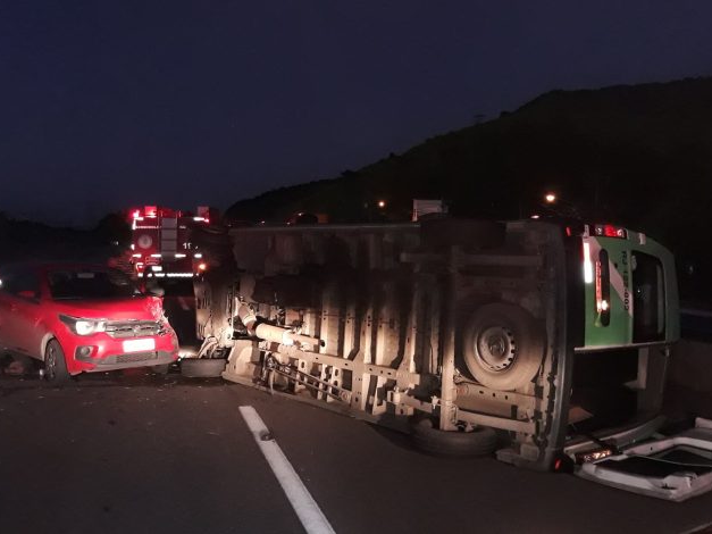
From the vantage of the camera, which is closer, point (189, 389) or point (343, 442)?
point (343, 442)

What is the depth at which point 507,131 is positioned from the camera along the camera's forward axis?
73.1 metres

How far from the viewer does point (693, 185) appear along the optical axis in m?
46.0

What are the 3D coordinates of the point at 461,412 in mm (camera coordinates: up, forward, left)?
(-1256, 6719, -909)

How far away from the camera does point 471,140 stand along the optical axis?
7473 cm

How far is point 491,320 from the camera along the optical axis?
662cm

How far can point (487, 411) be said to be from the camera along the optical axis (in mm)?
6686

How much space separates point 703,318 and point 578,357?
15.4 meters

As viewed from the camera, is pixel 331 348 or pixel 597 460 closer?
pixel 597 460

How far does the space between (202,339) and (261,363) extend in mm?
1705

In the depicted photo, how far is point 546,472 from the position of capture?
6.07m

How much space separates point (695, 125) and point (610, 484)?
7073cm

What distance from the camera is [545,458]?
6024 millimetres

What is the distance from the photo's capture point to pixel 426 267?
23.4ft

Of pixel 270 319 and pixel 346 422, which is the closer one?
pixel 346 422

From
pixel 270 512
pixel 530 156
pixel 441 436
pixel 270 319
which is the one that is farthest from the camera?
pixel 530 156

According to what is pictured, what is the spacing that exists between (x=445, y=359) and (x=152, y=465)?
2.59 m

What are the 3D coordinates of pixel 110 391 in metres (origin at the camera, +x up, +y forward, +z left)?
(-1.51, 9.49, 2.97)

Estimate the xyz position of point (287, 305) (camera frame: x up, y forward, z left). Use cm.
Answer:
(-43, 883, 77)

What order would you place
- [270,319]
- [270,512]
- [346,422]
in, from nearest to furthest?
[270,512]
[346,422]
[270,319]

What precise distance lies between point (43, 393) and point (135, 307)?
152cm

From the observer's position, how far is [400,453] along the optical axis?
22.5 ft

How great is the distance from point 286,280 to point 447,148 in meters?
69.8
